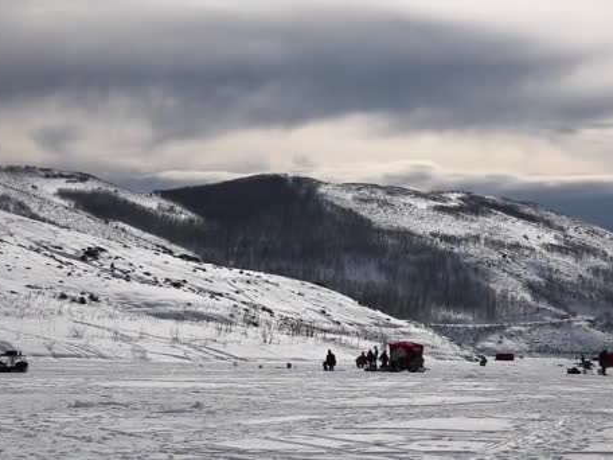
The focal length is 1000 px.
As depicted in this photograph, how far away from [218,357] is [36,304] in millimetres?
18731

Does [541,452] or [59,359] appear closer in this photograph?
[541,452]

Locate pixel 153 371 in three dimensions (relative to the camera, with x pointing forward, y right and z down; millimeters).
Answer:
(48970, -7482, 6954)

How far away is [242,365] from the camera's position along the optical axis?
62.4 m

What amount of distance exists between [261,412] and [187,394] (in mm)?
6589

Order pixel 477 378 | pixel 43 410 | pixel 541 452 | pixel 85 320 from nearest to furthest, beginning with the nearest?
pixel 541 452 < pixel 43 410 < pixel 477 378 < pixel 85 320

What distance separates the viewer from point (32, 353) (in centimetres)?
6040

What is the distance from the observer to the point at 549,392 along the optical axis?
41103mm

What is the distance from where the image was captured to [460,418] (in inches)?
1074

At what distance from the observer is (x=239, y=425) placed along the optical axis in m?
24.7

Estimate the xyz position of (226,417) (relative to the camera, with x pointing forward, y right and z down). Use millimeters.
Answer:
(26601, -2130, 4993)

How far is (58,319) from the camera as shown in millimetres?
73801

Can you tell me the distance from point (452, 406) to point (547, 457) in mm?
12354

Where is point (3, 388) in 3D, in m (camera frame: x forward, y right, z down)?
(35.05, -10.65, 5.55)

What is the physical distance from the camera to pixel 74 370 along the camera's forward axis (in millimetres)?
47487

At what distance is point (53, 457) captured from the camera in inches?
728

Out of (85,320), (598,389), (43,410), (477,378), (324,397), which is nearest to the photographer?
(43,410)

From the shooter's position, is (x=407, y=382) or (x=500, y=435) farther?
(x=407, y=382)

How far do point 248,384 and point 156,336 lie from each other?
34296 mm

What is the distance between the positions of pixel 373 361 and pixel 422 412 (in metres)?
33.7

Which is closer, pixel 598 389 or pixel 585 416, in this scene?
pixel 585 416

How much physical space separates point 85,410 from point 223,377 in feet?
62.3

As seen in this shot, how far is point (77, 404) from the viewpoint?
29.1 meters
